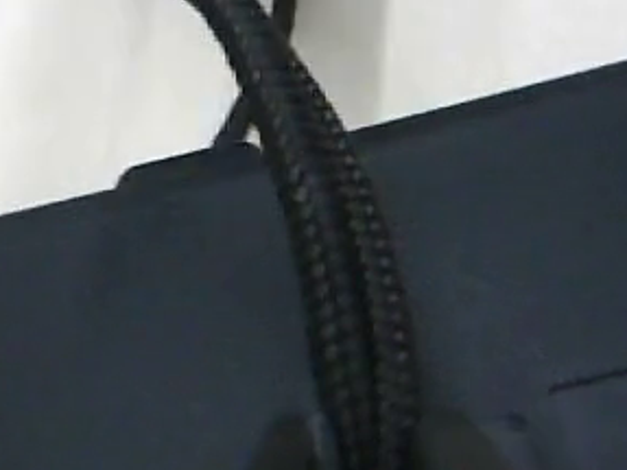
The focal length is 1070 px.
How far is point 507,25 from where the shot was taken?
290mm

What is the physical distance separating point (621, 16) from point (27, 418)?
0.19 metres

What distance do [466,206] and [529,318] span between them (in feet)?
0.08

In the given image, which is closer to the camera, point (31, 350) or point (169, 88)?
point (31, 350)

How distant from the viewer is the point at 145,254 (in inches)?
7.76

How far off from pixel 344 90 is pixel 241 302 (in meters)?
0.11

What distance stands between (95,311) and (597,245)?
9.0cm

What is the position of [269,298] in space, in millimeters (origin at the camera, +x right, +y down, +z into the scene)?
(-8, 11, 189)

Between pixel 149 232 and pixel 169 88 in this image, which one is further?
pixel 169 88

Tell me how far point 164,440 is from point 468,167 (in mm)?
73

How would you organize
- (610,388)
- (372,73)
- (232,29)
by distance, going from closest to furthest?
1. (232,29)
2. (610,388)
3. (372,73)

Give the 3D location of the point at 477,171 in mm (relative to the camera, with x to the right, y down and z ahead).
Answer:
(30, -12, 196)

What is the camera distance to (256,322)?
0.615 feet

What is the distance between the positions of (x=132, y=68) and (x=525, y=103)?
141mm

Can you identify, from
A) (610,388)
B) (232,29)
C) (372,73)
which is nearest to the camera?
(232,29)

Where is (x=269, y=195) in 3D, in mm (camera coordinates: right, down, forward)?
(-8, -7, 198)

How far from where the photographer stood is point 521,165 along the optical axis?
195mm

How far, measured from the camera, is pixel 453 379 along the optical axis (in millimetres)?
180

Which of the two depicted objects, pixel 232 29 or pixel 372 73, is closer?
pixel 232 29

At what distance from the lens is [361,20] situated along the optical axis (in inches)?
11.77

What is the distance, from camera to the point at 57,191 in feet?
0.96

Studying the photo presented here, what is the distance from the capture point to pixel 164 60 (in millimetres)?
305

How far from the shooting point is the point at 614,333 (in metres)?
0.18
